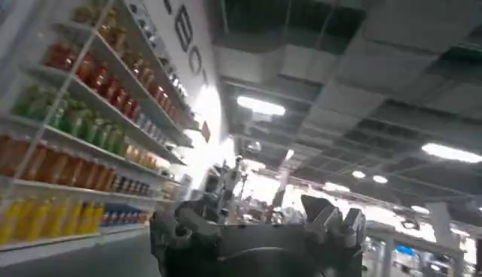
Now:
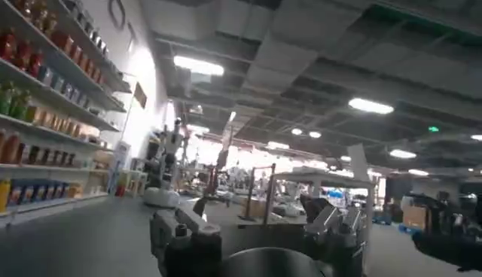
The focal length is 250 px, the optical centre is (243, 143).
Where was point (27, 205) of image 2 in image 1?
[112, 228]
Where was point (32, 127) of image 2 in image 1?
[124, 161]
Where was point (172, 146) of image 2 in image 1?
[232, 182]
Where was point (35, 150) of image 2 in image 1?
[122, 181]
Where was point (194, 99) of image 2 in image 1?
[253, 136]
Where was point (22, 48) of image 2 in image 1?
[128, 99]
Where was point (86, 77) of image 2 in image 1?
[167, 119]
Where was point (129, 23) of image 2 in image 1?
[203, 70]
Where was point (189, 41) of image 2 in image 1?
[254, 83]
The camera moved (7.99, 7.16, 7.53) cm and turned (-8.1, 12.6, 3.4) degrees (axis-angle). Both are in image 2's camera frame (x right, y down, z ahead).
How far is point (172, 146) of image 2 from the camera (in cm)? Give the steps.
Same point in image 1: (232, 182)
Lens distortion: small
Corrected for the turn = (232, 182) rotated by (8.1, -12.6, -3.4) degrees = (177, 149)
Shift in x = 177 − 172 = 5 px, too small to triangulate
Depth ≈ 508.2 cm
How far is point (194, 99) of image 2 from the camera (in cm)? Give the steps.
Same point in image 1: (253, 136)
Lens distortion: small
Corrected for the turn = (253, 136) rotated by (8.1, -12.6, -3.4) degrees = (196, 101)
Shift in x = 196 − 194 = 2 px, too small to triangulate
Depth ≈ 899.1 cm
